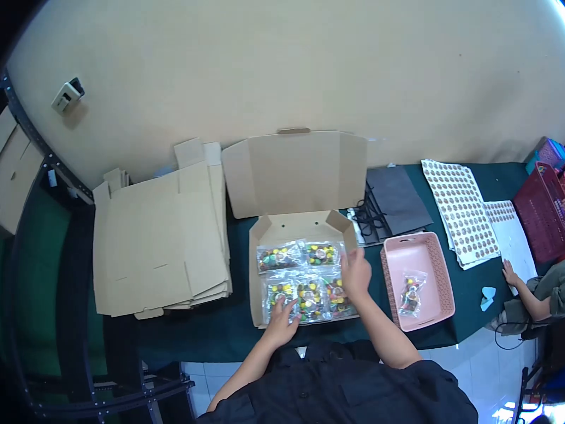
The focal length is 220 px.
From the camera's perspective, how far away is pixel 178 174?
621mm

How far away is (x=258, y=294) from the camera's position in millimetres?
633

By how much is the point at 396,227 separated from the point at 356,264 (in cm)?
29.7

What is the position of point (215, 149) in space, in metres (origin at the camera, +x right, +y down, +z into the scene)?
(-0.215, -0.196, 0.645)

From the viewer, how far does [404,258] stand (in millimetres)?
672

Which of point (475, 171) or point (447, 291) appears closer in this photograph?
point (447, 291)

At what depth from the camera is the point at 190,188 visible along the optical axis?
0.594m

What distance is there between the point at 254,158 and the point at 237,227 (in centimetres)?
25.1

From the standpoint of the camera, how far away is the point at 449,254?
630mm

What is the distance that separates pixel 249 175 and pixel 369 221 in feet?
1.504

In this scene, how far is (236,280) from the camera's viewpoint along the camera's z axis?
2.338ft

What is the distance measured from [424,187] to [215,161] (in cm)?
84.5

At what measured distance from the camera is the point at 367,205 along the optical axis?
2.531ft

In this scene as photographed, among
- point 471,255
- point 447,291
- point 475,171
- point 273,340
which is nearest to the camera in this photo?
point 273,340

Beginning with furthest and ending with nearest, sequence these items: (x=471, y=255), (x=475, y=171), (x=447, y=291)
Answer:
(x=475, y=171) > (x=471, y=255) > (x=447, y=291)

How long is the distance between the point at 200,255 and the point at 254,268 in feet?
0.708

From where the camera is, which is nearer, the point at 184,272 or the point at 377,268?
the point at 184,272

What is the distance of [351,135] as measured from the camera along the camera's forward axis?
669mm

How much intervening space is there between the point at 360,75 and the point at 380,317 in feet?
2.522

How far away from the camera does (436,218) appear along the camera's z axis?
715 millimetres

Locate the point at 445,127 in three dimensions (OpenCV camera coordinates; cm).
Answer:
(64.5, -35.0, 64.1)

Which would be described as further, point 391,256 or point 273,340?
point 391,256

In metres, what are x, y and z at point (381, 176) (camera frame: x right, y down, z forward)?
(0.412, -0.153, 0.837)
